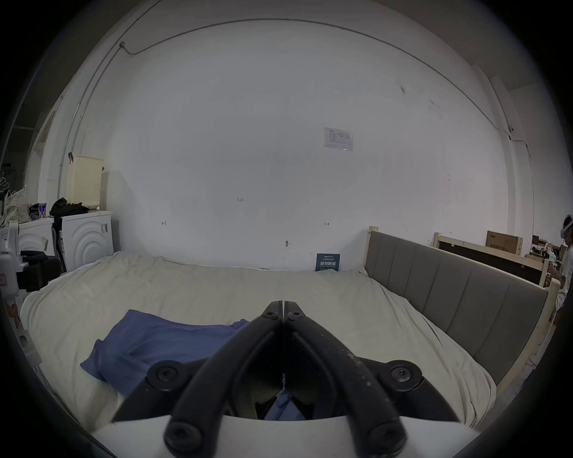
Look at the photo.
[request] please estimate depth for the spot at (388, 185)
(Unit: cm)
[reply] 117.8 cm
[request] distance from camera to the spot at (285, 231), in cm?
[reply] 118.3 cm
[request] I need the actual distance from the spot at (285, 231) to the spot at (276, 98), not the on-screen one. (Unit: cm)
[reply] 103.7 cm
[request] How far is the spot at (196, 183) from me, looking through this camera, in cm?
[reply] 110.8 cm
